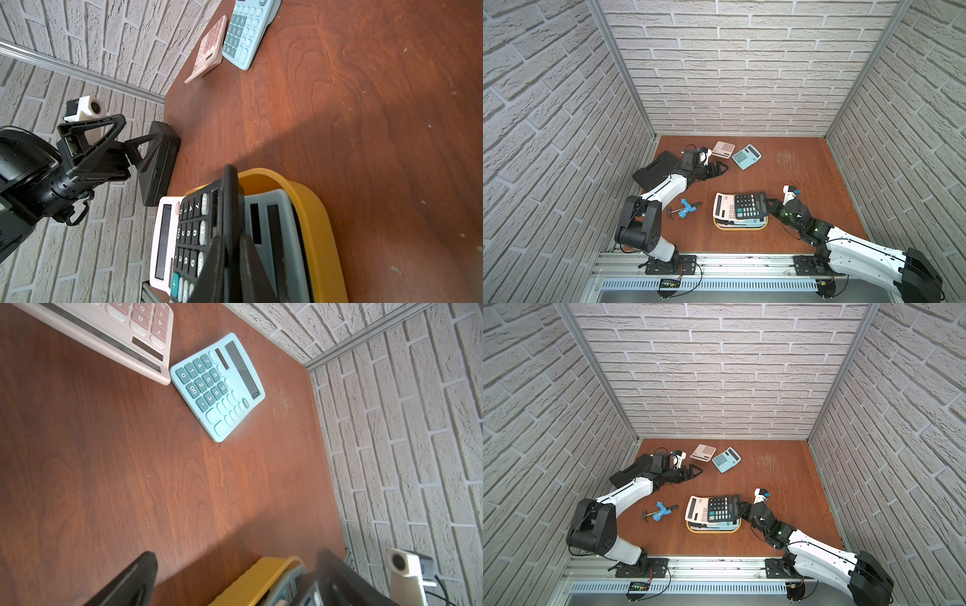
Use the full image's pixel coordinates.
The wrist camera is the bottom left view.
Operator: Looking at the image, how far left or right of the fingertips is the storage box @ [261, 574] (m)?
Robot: 0.034m right
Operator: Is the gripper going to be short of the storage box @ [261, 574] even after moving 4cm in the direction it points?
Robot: yes
